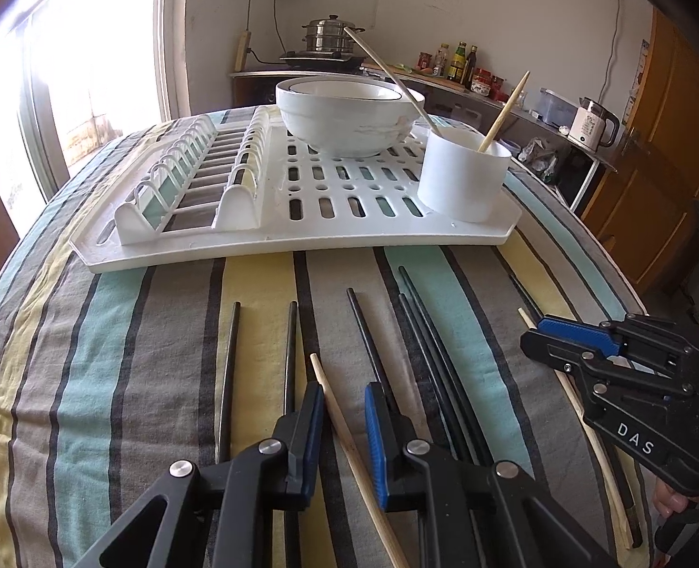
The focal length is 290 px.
Input: Identify the one closer to the camera: pixel column 478, row 121 or pixel column 446, row 426.
Output: Pixel column 446, row 426.
Input: What distance separates pixel column 402, row 563 from the camera, in inches?
Output: Approx. 2.9in.
Input: Give me the depth of pixel column 310, row 332. (Unit: inches)
Output: Approx. 5.8in.
Input: From pixel column 402, row 563, how far is pixel column 269, row 193, in inches?
Output: Approx. 9.8in.
Input: How far would I have to move to get from pixel column 478, row 121 to pixel column 310, row 332 in a straight line, in inches?
Output: Approx. 60.9in.
Input: Find the depth of pixel column 356, row 266. (Unit: inches)
Output: Approx. 7.2in.
